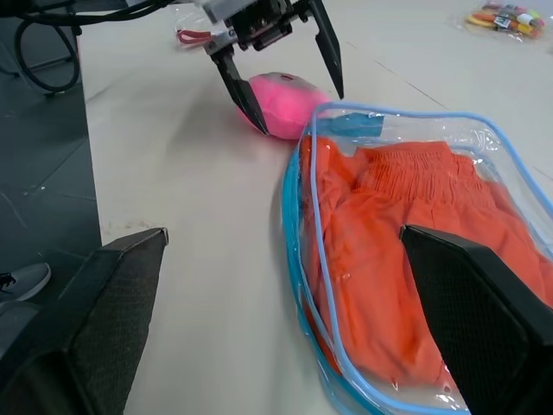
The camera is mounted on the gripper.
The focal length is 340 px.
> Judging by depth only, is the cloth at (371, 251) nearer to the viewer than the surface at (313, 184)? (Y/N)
Y
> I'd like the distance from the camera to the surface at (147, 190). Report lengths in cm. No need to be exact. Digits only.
28
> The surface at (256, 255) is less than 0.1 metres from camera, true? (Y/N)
N
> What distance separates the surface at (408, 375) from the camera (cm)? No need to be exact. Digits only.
17
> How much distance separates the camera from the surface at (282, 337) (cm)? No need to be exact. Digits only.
20
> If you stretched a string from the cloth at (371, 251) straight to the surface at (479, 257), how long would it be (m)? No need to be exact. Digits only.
0.14
